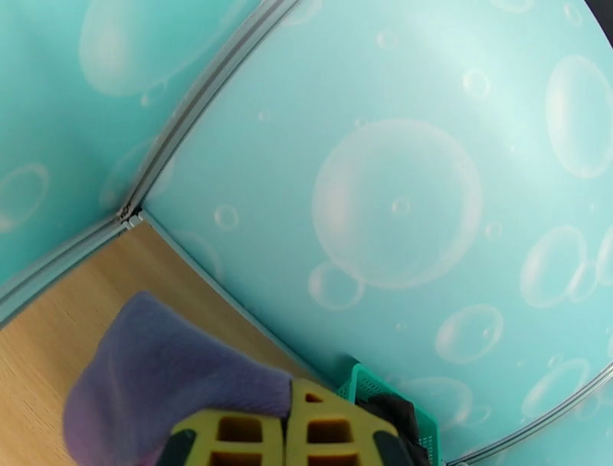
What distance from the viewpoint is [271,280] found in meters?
0.609

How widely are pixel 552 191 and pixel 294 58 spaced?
0.486 m

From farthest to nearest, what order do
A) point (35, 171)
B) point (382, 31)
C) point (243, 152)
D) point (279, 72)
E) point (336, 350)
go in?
point (336, 350) → point (243, 152) → point (279, 72) → point (382, 31) → point (35, 171)

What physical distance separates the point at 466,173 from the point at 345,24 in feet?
0.962

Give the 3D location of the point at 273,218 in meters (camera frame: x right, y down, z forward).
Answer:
(-0.025, -0.029, 0.555)

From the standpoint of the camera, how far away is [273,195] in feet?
1.770

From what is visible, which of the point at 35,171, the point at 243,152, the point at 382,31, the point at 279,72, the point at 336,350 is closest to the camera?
the point at 35,171

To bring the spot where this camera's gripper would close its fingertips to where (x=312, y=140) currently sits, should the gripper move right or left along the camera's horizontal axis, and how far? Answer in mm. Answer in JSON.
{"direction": "right", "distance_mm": 35}

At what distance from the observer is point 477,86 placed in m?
0.379

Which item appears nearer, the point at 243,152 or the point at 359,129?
the point at 359,129

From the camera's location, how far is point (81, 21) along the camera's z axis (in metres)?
0.170

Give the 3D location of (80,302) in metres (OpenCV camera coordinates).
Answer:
(-0.292, 0.094, 0.375)

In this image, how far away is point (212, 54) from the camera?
40.5cm

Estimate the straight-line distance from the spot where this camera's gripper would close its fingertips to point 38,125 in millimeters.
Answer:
315

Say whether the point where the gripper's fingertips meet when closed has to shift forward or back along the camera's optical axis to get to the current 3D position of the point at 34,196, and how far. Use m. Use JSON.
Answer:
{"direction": "forward", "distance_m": 0.199}

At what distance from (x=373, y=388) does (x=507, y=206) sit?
429 millimetres

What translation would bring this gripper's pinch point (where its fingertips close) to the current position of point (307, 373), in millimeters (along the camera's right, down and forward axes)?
(37, 230, 519)

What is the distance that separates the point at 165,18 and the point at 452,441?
1.136 metres

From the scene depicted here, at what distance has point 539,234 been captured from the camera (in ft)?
1.428

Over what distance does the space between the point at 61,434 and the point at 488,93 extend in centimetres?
73.8

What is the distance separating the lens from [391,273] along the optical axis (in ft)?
1.780

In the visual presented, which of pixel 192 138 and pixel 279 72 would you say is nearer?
pixel 279 72

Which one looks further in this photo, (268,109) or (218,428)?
(268,109)

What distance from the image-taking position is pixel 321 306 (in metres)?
0.605

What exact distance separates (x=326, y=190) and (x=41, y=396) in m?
0.513

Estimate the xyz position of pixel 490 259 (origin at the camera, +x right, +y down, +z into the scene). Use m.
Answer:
(0.356, 0.042, 0.483)

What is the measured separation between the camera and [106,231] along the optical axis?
1.683 ft
